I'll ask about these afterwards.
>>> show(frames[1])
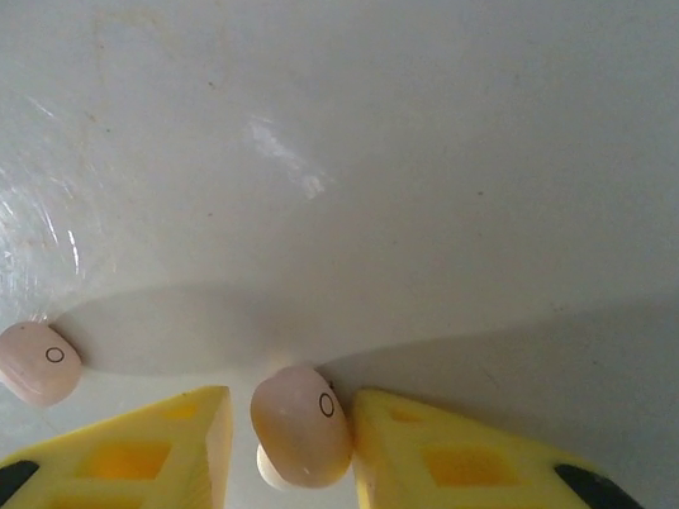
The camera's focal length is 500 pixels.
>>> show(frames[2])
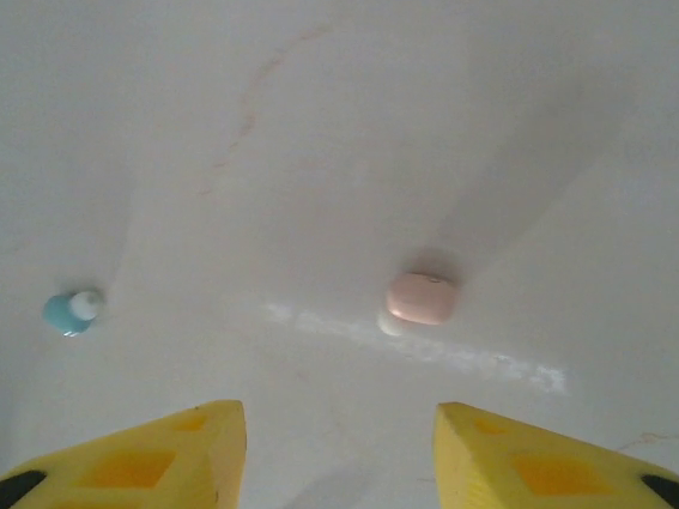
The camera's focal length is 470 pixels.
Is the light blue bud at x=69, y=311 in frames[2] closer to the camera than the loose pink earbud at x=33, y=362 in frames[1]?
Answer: nope
